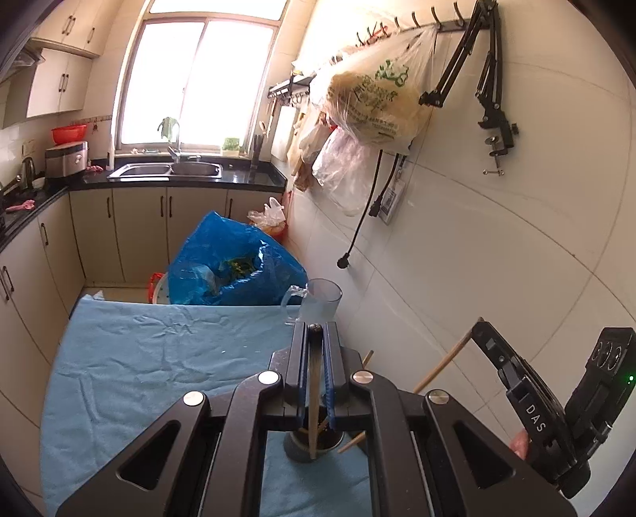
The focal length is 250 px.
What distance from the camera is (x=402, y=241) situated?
561mm

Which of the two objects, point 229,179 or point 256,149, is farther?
point 256,149

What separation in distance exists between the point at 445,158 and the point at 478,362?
0.412 meters

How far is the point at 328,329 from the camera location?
0.371ft

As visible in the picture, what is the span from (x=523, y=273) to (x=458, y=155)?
0.261 metres

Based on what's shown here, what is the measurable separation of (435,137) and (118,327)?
33.13 inches

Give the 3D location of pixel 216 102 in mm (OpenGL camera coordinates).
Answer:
(-759, 1253, -1443)

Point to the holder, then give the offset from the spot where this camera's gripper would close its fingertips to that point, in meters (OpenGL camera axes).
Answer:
(298, 450), offset (-0.026, -0.237, -0.155)

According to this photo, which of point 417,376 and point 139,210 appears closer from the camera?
point 417,376

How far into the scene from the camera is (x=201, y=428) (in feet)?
0.186

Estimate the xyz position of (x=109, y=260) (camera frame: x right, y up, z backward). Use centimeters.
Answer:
(-137.9, 3.7, -120.1)

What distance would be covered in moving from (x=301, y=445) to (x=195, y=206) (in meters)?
1.351

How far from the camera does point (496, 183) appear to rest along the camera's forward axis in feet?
1.071

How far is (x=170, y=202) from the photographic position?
47.13 inches

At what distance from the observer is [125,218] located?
44.05 inches

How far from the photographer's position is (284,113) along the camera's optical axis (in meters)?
1.382

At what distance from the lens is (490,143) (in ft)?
1.003

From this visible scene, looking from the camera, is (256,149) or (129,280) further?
(256,149)
